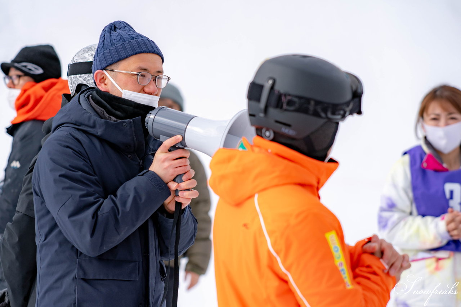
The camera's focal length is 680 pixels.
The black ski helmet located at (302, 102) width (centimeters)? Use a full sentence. The width of the black ski helmet located at (302, 102) is 23 cm.
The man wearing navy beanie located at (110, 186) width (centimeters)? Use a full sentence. The width of the man wearing navy beanie located at (110, 186) is 48 cm.
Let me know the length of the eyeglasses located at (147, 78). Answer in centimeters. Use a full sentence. The overall length of the eyeglasses located at (147, 78) works out to 20 cm.
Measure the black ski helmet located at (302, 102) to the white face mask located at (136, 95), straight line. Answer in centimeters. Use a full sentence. The Euclidean distance from the black ski helmet located at (302, 102) to the white face mask located at (136, 95) measures 70 cm.
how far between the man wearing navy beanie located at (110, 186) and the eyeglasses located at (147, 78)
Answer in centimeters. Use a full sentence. The estimated distance from the eyeglasses located at (147, 78) to the man wearing navy beanie located at (110, 186) is 37 cm.
